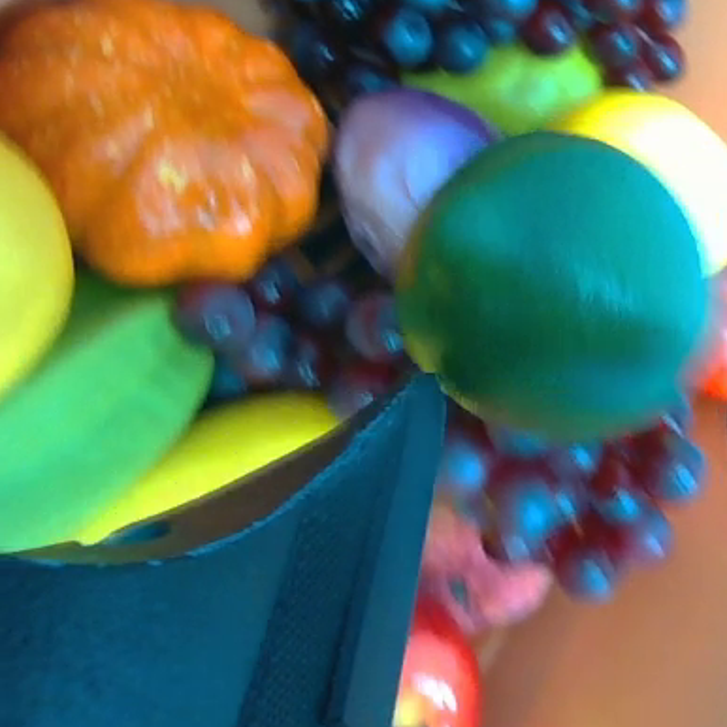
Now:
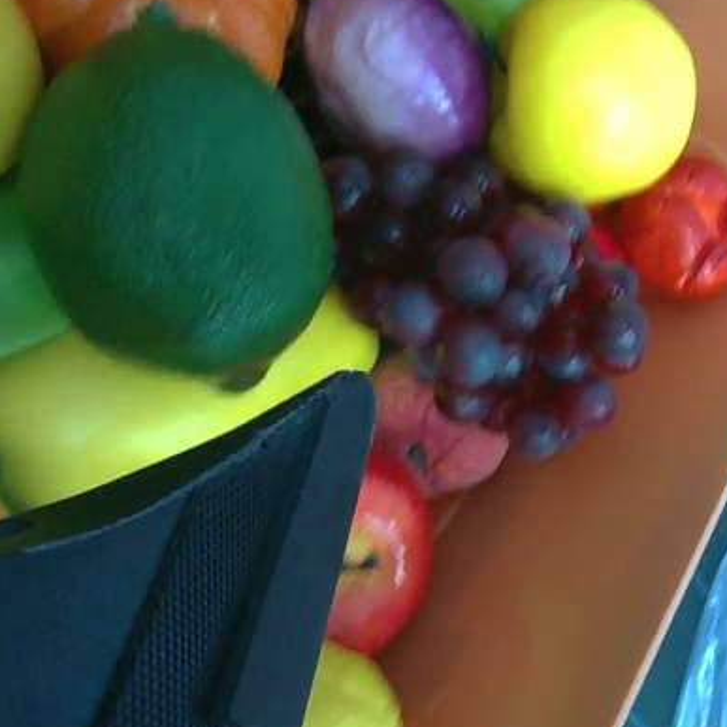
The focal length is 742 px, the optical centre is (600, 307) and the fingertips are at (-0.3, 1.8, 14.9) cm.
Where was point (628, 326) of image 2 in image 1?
[683, 465]
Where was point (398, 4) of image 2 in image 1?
[430, 127]
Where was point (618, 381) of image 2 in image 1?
[674, 518]
